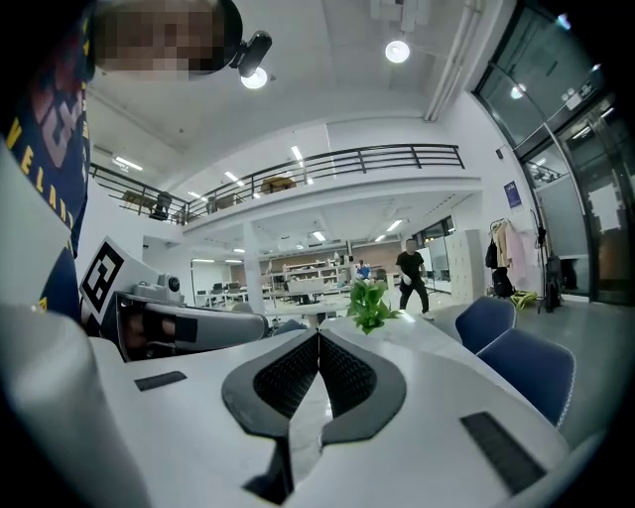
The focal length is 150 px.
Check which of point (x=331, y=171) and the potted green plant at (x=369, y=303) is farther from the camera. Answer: Point (x=331, y=171).
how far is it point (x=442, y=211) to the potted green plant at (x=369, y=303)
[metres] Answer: 5.25 m.
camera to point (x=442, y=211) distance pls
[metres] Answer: 3.89 m.
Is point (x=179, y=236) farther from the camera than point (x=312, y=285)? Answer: Yes.
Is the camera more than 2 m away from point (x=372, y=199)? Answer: Yes.
